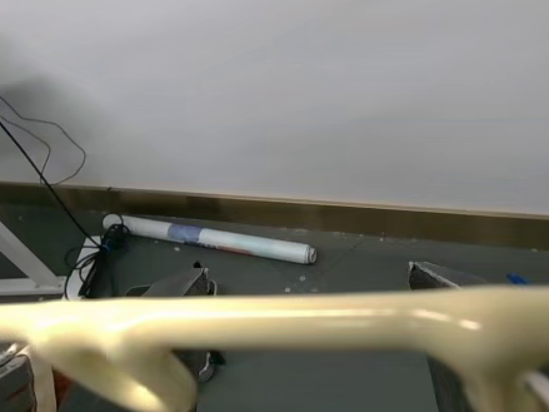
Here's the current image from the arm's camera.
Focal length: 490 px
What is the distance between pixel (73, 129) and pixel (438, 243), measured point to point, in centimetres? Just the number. 88.9
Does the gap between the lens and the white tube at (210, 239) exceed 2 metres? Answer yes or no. no
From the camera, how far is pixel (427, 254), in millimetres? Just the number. 1083
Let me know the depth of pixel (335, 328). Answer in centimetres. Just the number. 5.0
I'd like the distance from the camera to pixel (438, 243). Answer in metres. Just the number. 1.096
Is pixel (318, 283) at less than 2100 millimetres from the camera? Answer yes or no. yes
